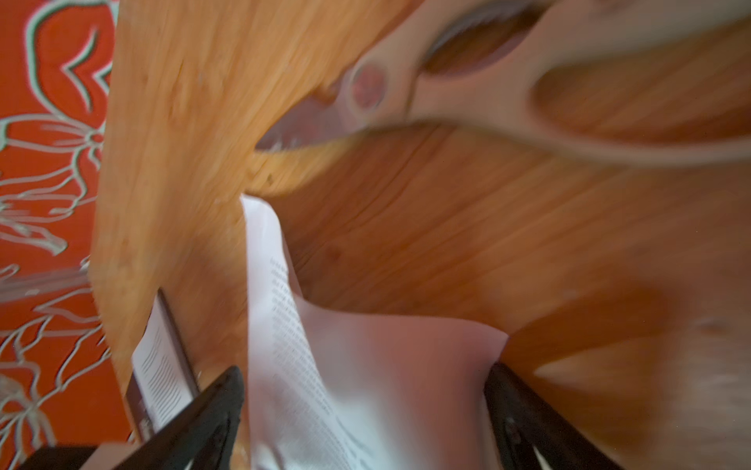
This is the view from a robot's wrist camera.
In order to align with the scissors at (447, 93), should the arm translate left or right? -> right
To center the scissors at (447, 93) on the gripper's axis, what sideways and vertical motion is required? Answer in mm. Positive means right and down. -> (27, -86)
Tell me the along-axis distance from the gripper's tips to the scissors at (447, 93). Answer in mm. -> 33
